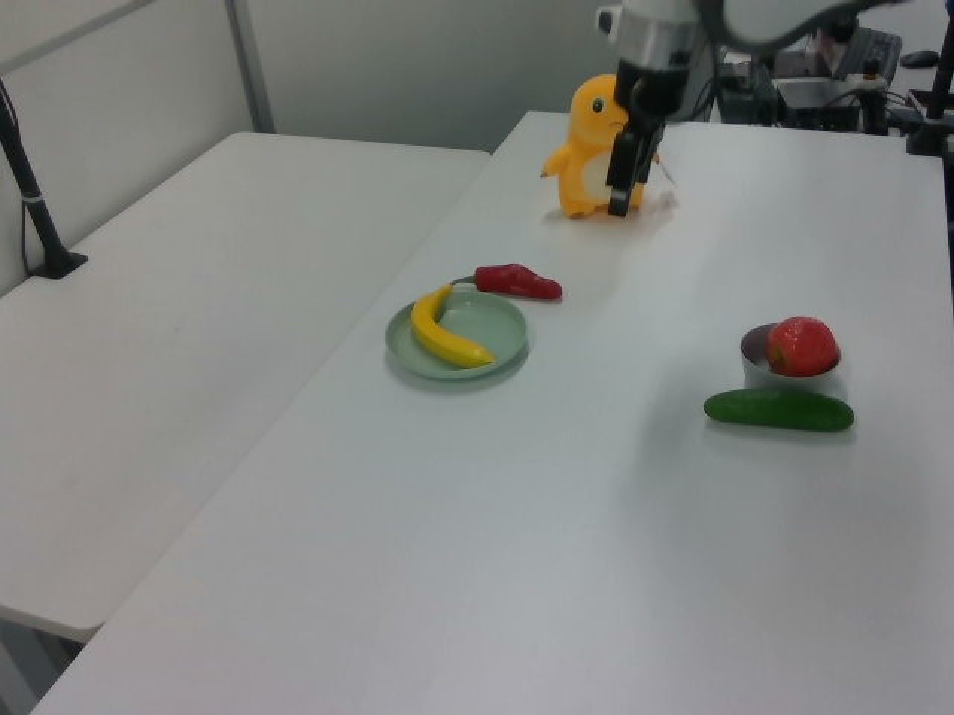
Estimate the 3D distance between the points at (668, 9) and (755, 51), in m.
0.114
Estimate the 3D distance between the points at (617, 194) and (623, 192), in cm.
0.9
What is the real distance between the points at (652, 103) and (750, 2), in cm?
18.6
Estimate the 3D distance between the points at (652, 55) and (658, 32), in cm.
2.5
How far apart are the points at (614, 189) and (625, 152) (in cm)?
5.5
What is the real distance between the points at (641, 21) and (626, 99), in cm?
8.6
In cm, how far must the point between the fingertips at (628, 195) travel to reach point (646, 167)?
4.8
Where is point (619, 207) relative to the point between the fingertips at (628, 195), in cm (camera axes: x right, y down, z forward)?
-1.8, 2.2, -5.1
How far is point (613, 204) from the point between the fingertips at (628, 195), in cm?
5.9
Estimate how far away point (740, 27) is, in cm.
79.9
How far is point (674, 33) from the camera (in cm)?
90.4
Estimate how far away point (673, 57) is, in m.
0.920
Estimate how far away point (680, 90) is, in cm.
96.0
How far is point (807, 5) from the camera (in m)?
0.780
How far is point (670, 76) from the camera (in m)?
0.948
